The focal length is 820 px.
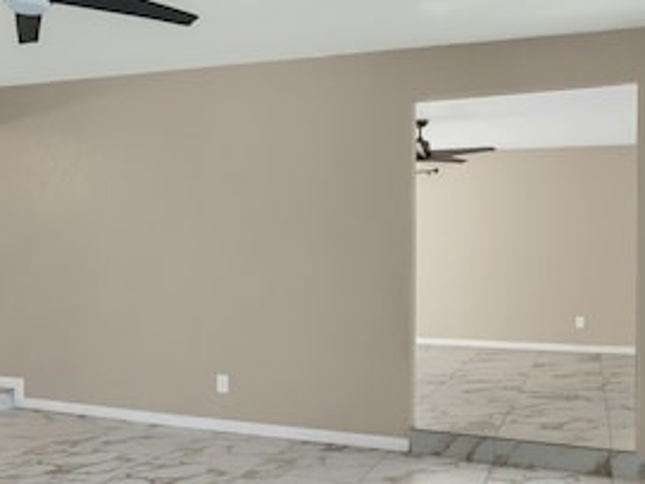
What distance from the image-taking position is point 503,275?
31.8 feet

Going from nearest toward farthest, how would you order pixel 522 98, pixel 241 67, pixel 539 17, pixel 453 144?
pixel 539 17, pixel 241 67, pixel 522 98, pixel 453 144

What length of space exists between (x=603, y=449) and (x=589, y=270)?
477cm

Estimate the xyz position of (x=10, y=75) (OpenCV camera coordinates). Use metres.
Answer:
(-2.24, -1.21, 5.63)

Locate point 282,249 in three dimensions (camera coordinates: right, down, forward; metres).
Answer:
(-0.28, 0.05, 5.36)

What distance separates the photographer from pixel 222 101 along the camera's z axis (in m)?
5.49

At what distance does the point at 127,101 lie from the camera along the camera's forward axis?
5.71 metres

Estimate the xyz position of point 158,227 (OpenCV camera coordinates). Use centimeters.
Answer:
(-116, -10, 563)

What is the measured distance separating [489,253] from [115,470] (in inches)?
246

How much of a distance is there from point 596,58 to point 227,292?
2.59 metres

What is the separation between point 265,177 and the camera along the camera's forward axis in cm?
541

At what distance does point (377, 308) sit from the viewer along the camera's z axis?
5183 millimetres

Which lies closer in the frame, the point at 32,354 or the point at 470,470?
the point at 470,470

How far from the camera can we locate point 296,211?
5338 mm

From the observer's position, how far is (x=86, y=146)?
5823 millimetres

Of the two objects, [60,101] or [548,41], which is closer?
[548,41]

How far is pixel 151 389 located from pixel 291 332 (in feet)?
3.71

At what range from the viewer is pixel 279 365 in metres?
5.37

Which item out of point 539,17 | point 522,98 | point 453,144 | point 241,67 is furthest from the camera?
point 453,144

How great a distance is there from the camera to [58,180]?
5.90 meters

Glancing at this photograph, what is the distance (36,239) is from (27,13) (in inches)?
131

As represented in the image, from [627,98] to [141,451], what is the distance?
463cm

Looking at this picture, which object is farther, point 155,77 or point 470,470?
point 155,77
